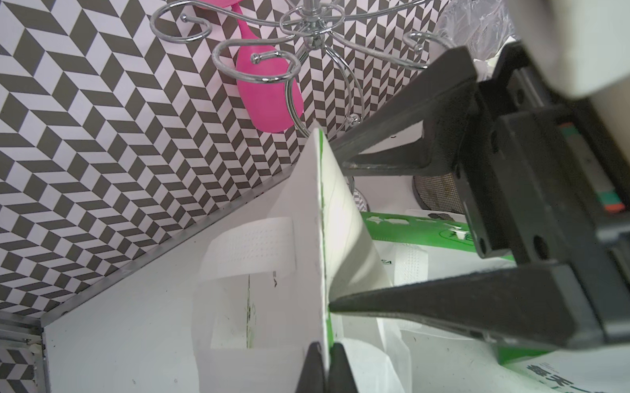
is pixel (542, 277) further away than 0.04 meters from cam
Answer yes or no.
yes
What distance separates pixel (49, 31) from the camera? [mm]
272 millimeters or so.
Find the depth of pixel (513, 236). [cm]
11.3 centimeters or so.
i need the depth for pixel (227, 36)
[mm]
I'd estimate 361 millimeters.
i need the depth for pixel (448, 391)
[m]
0.357 meters from the camera.
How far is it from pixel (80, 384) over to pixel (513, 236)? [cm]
It comes to 59.3 centimeters.
